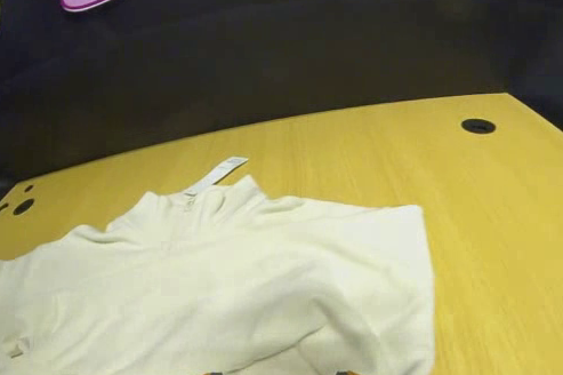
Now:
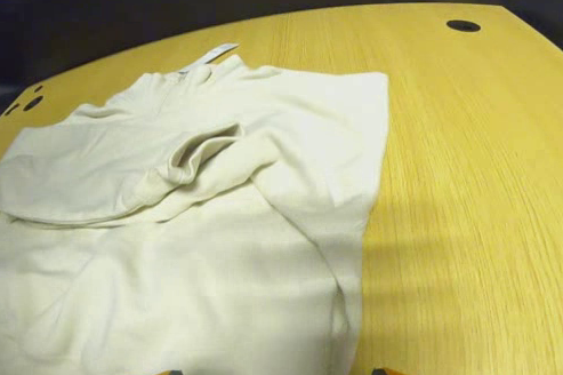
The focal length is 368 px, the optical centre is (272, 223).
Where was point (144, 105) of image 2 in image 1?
[153, 236]
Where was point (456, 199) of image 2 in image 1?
[508, 348]
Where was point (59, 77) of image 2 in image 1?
[52, 177]
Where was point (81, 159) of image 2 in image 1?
[88, 293]
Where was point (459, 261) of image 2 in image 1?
out of view
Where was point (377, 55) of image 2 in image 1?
[399, 172]
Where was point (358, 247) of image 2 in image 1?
out of view
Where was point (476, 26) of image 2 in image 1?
[491, 126]
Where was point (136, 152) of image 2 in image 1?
[153, 295]
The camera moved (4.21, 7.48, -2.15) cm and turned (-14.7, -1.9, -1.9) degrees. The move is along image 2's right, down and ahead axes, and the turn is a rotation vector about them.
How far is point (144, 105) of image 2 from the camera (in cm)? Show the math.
Match in image 1: (153, 236)
Lens distortion: too large to triangulate
Depth by eye ≈ 45.7 cm
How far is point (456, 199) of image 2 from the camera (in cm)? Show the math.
Match in image 1: (508, 348)
Lens distortion: too large to triangulate
Depth by eye ≈ 25.9 cm
